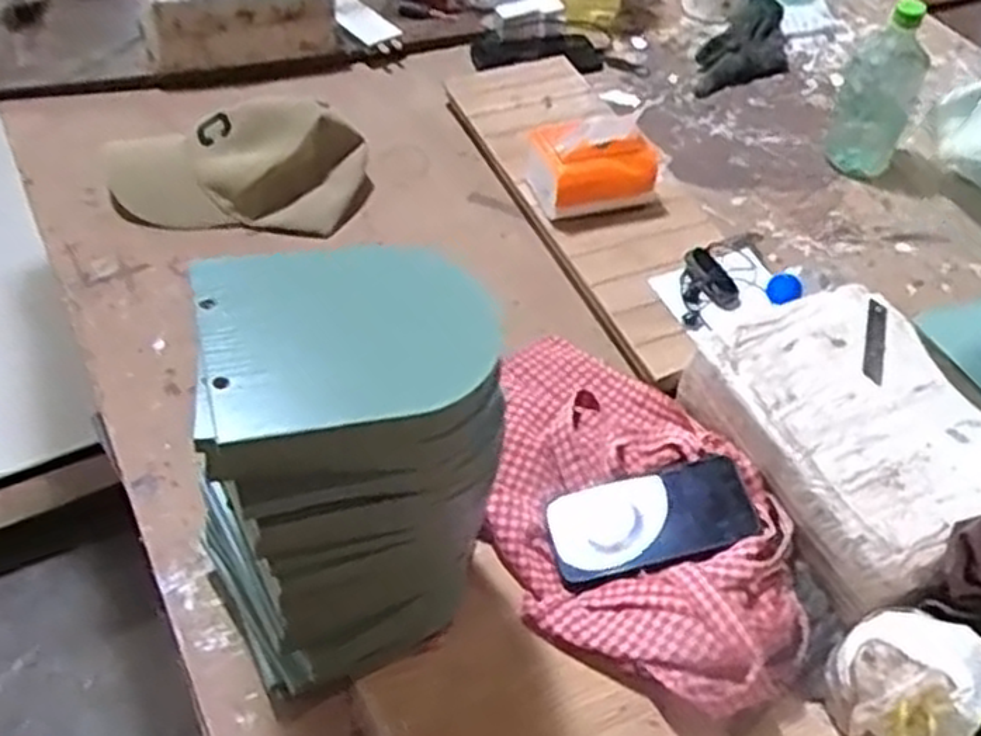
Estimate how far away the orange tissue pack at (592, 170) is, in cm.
103.5
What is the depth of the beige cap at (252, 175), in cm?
103.2
